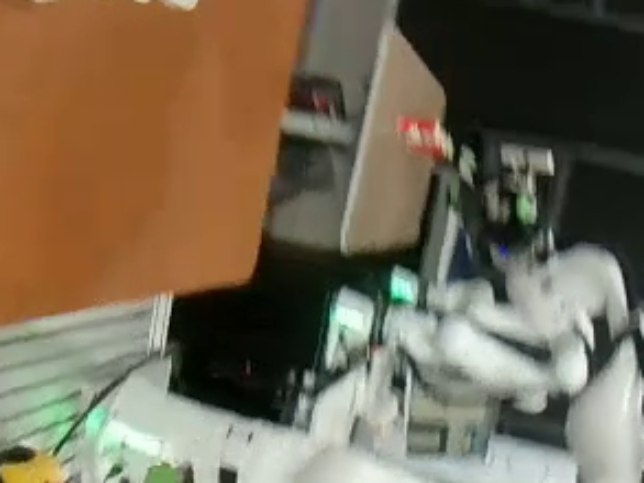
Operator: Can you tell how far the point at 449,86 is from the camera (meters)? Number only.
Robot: 4.746
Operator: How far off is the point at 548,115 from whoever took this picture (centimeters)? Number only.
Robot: 461.0
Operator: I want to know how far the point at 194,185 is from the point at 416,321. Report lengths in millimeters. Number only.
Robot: 1378
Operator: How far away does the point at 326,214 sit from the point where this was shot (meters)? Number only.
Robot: 2.526
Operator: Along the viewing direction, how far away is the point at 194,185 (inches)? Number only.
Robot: 37.8
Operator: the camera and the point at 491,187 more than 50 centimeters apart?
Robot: Yes.
